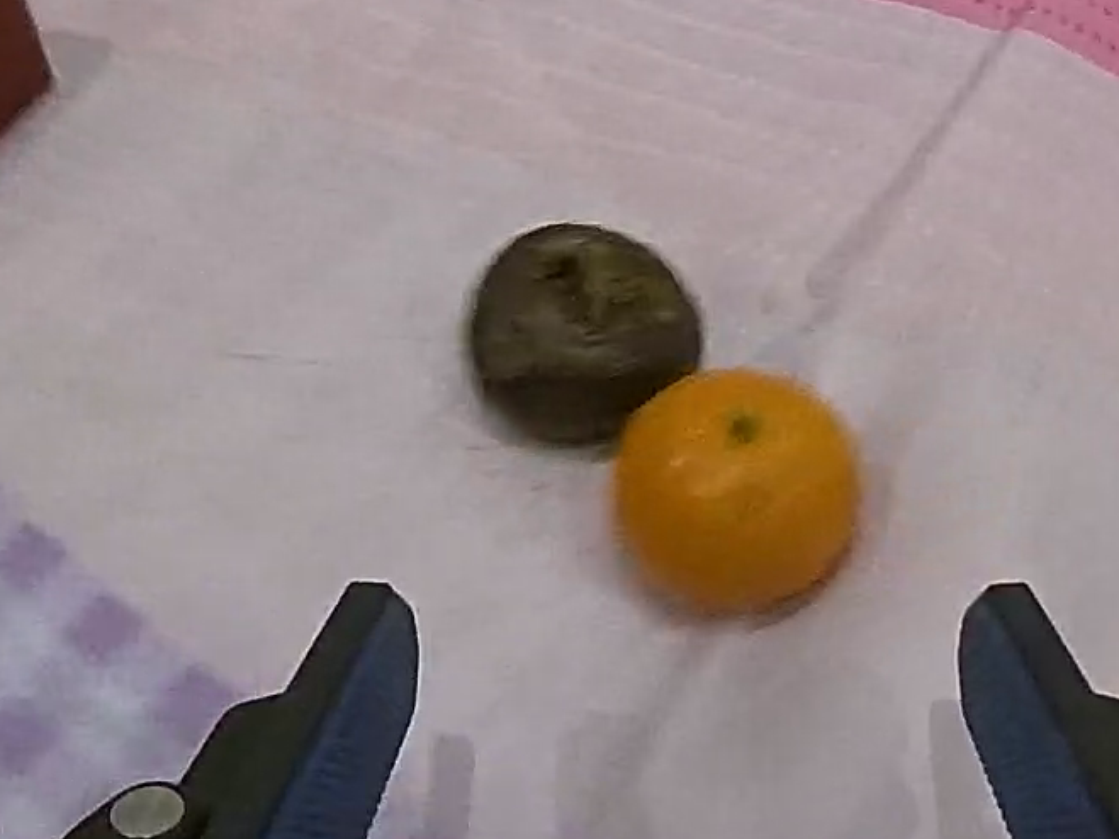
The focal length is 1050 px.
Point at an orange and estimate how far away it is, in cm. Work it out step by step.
Pixel: (734, 478)
Endpoints: (613, 491), (858, 491)
Size in pixels = 858 - 613 = 245 px
Physical size ≈ 3.8 cm
Depth = focal length · physical size / size in pixels = 1050 · 3.8 / 245 = 16.3 cm
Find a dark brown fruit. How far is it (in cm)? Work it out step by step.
Pixel: (583, 323)
Endpoints: (488, 402), (660, 258)
Size in pixels = √((660 - 488)² + (402 - 258)²) = 224 px
Physical size ≈ 4.0 cm
Depth = focal length · physical size / size in pixels = 1050 · 4.0 / 224 = 18.8 cm
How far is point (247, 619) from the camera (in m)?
0.17
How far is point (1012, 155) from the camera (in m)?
0.25
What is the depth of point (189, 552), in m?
0.17
